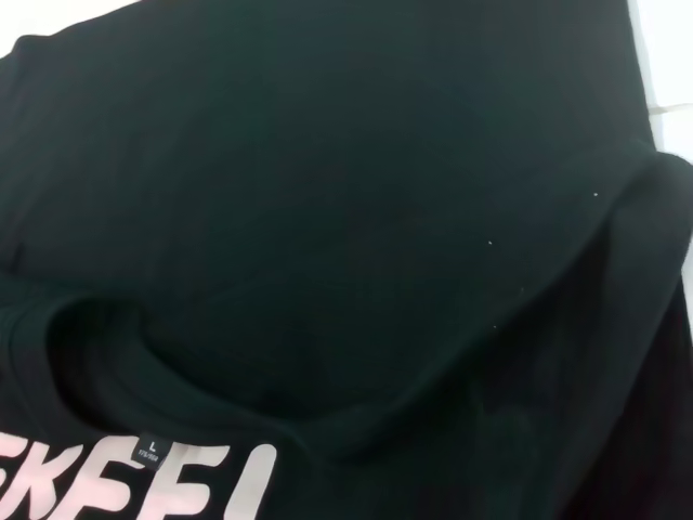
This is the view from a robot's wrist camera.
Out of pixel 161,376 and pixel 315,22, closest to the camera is pixel 161,376.
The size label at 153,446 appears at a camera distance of 300 millimeters.
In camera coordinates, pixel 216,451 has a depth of 286 millimeters.
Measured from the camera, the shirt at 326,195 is 334 millimeters away.
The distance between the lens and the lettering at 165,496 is 283 millimeters.
